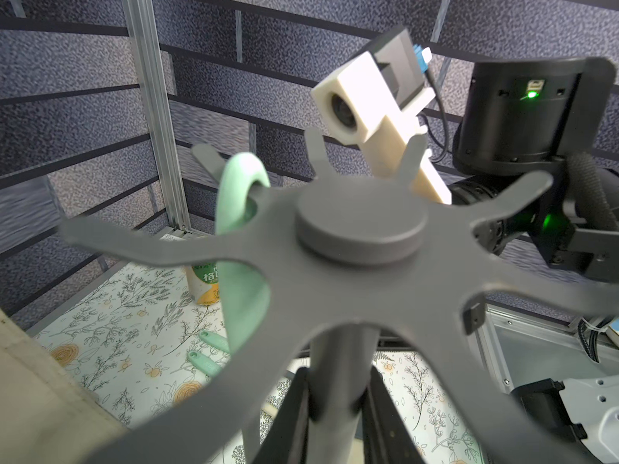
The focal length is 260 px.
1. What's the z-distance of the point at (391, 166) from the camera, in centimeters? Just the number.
13.8
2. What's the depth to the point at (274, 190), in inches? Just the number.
3.2
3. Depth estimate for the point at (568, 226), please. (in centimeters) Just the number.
15.5
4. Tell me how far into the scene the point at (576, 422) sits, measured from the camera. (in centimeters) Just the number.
26.4
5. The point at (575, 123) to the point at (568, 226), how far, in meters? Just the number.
0.060
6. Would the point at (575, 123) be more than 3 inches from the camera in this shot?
Yes.
